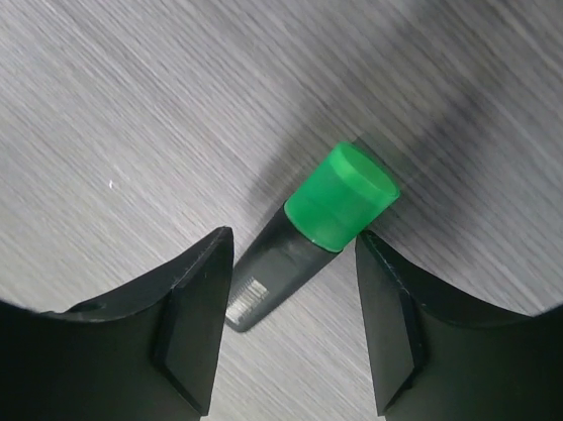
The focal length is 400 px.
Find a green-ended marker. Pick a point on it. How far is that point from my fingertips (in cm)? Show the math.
Where the fingertips would meet: at (293, 237), depth ≈ 14.9 cm
Green-ended marker: at (350, 189), depth ≈ 12.4 cm
Forward = object depth - fingertip depth = 12.4 - 14.9 = -2.5 cm
Right of the fingertips ≈ 1.8 cm
Down from the fingertips ≈ -1.8 cm
Distance = sqrt(forward^2 + right^2 + down^2) = sqrt((-2.5)^2 + 1.8^2 + (-1.8)^2) = 3.6 cm
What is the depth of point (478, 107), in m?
0.119
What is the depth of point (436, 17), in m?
0.113
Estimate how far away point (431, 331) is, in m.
0.064
